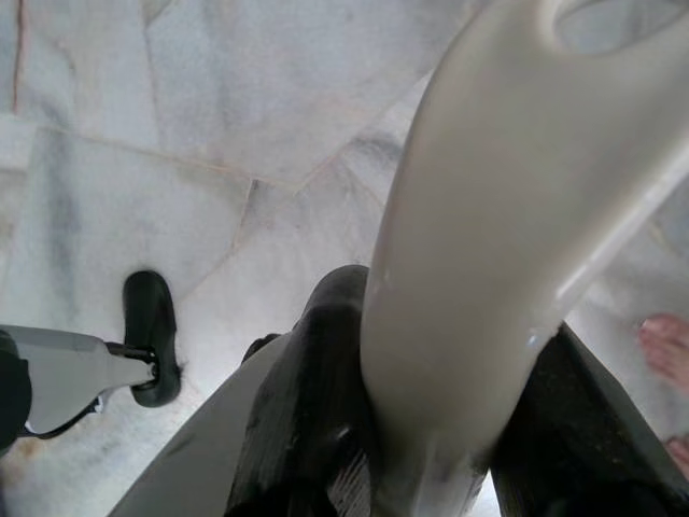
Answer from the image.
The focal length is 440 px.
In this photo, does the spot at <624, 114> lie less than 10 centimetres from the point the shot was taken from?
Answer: yes
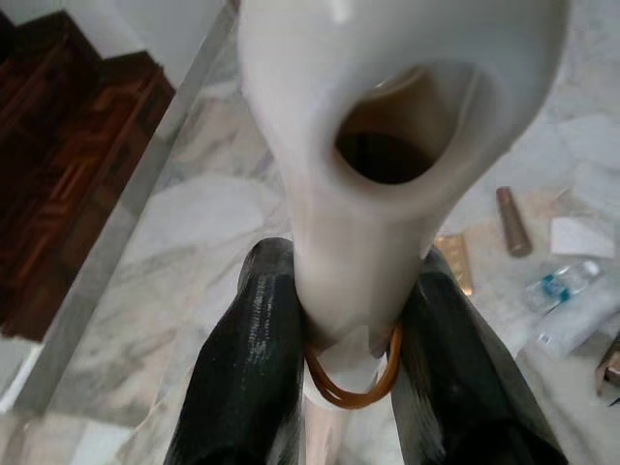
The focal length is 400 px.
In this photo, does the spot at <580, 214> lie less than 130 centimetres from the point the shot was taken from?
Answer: yes
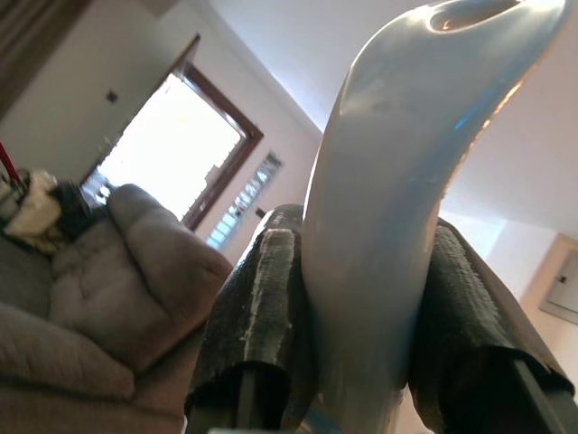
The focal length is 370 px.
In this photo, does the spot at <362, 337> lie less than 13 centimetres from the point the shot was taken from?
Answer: yes
